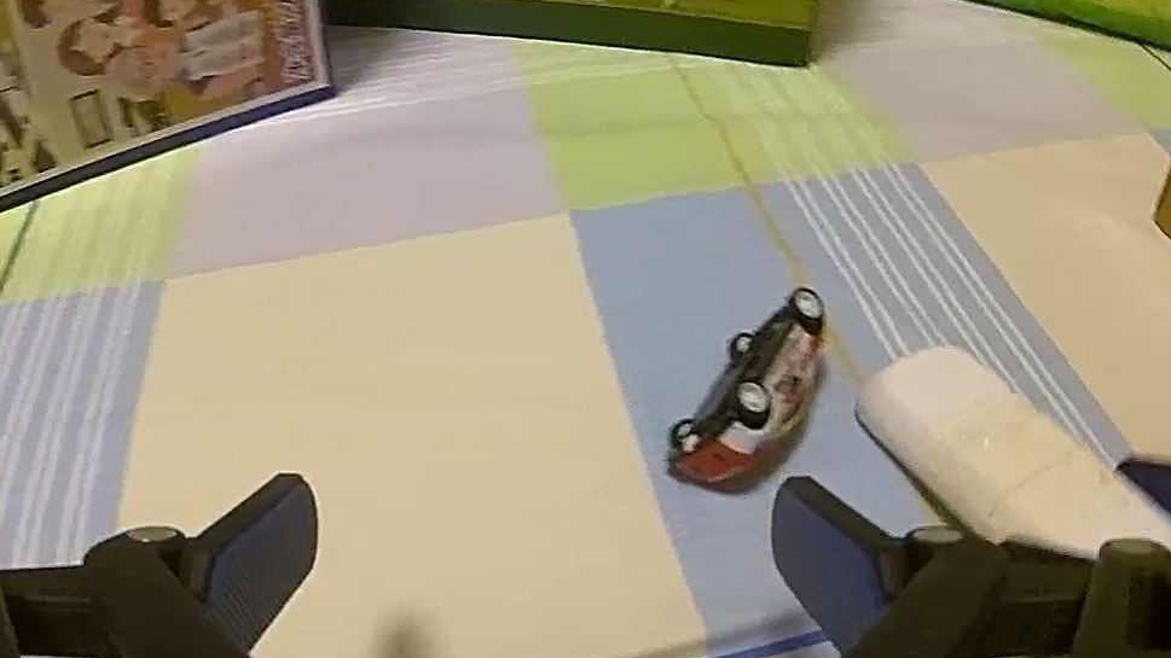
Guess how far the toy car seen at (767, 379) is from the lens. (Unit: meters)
Approximately 0.222 m
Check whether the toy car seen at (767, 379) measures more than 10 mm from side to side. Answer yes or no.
Yes
